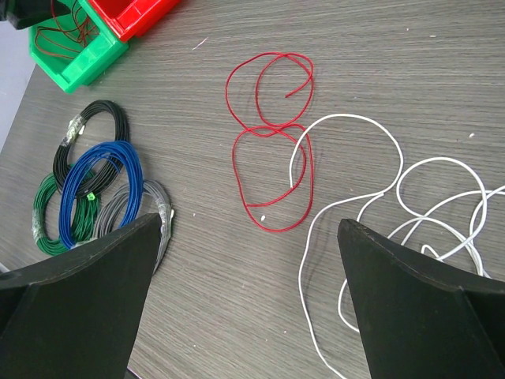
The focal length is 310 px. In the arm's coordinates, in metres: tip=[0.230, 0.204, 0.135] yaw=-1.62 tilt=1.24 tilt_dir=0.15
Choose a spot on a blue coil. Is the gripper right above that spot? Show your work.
Blue coil: at (121, 150)
Spot straight below the gripper: (323, 252)
Offset right in the picture ≈ -0.221 m
Offset up in the picture ≈ 0.124 m
Picture right, in the arm's axes = (cos(yaw), sin(yaw)) = (cos(-1.62), sin(-1.62)) = (-0.049, -0.999)
Picture up, in the arm's axes = (-sin(yaw), cos(yaw)) = (0.999, -0.049)
Move = offset right × picture right + offset up × picture up = -0.221 × (-0.049, -0.999) + 0.124 × (0.999, -0.049) = (0.135, 0.215) m
New position = tip + move = (0.230, 0.204) + (0.135, 0.215) = (0.365, 0.419) m
Length of the move = √(0.135² + 0.215²) = 0.254 m
Lined up (within 0.02 m)? 0.254 ≥ 0.02, so no
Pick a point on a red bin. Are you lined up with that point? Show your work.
Red bin: at (130, 17)
Spot straight below the gripper: (323, 252)
Offset right in the picture ≈ -0.219 m
Offset up in the picture ≈ 0.306 m
Picture right, in the arm's axes = (cos(yaw), sin(yaw)) = (cos(-1.62), sin(-1.62)) = (-0.049, -0.999)
Picture up, in the arm's axes = (-sin(yaw), cos(yaw)) = (0.999, -0.049)
Move = offset right × picture right + offset up × picture up = -0.219 × (-0.049, -0.999) + 0.306 × (0.999, -0.049) = (0.316, 0.204) m
New position = tip + move = (0.230, 0.204) + (0.316, 0.204) = (0.546, 0.408) m
Length of the move = √(0.316² + 0.204²) = 0.376 m
Lined up (within 0.02 m)? 0.376 ≥ 0.02, so no
